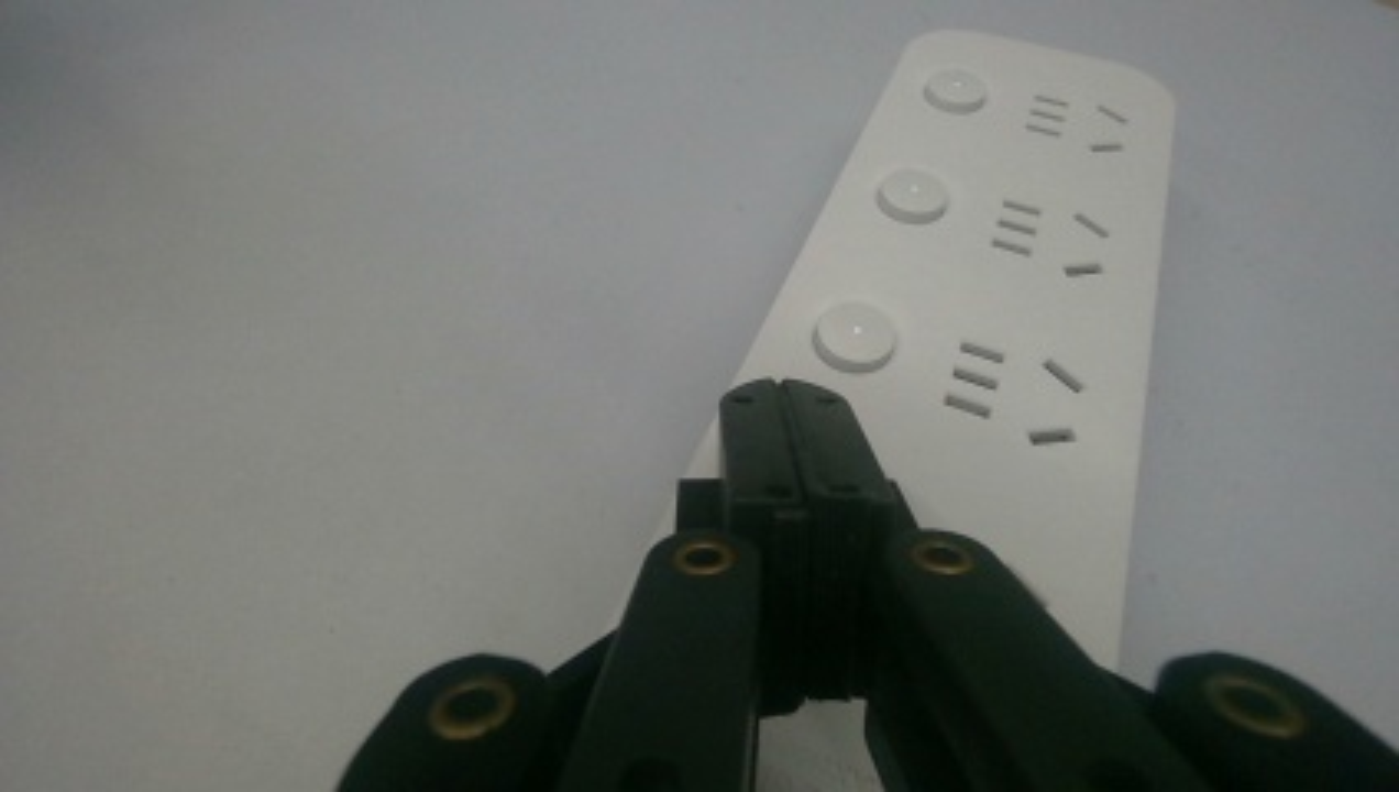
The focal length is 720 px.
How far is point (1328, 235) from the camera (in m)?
0.20
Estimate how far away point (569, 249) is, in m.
0.19
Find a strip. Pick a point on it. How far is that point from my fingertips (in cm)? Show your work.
Where the fingertips would meet: at (755, 437), depth ~ 11.2 cm
Strip: at (988, 262), depth ~ 15.0 cm
Forward = object depth - fingertip depth = 15.0 - 11.2 = 3.8 cm
Right of the fingertips ~ 5.2 cm
Down from the fingertips ~ -3.5 cm
Total distance = sqrt(forward**2 + right**2 + down**2) = sqrt(3.8**2 + 5.2**2 + (-3.5)**2) = 7.3 cm
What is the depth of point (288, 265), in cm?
18.8
